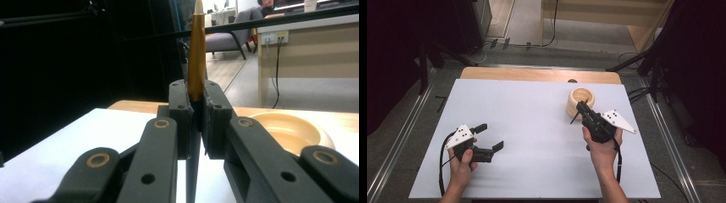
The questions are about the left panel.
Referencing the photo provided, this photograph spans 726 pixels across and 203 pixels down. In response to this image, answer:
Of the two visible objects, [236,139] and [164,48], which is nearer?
[236,139]

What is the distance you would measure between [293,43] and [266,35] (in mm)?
188

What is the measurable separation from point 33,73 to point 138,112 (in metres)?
0.83

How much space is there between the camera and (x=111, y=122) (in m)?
0.51

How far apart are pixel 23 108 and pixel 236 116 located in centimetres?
124.9

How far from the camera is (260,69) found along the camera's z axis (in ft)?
4.75

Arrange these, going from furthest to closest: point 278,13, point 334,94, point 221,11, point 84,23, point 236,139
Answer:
point 221,11 → point 334,94 → point 278,13 → point 84,23 → point 236,139

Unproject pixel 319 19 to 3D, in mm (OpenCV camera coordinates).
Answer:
(662, -389, 860)

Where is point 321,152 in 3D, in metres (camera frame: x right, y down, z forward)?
(0.047, 0.017, 0.060)

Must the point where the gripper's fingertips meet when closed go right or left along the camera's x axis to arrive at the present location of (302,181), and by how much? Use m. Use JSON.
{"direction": "right", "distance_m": 0.023}

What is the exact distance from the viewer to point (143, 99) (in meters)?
1.65

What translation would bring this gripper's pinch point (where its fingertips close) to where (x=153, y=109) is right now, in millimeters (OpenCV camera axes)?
(-87, 19, 456)

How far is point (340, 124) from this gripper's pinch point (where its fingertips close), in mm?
389

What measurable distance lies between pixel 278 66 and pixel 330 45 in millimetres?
315

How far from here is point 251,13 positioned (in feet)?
9.35

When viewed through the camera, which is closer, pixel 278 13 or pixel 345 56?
pixel 345 56

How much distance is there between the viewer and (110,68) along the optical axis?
1470mm

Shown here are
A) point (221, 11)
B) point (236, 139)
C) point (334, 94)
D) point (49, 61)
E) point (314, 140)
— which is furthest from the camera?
point (221, 11)

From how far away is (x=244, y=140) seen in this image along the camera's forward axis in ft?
0.21

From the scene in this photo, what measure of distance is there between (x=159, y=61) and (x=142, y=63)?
0.16 meters

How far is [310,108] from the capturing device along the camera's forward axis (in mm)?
1579

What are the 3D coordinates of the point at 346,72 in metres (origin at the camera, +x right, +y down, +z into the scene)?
(1.096, -0.190, 1.196)

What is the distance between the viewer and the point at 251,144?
0.06 meters

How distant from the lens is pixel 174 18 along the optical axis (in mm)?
1360

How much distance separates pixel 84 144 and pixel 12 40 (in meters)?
0.89

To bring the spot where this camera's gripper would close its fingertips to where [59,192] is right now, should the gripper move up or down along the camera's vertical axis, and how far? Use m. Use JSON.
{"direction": "down", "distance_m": 0.017}
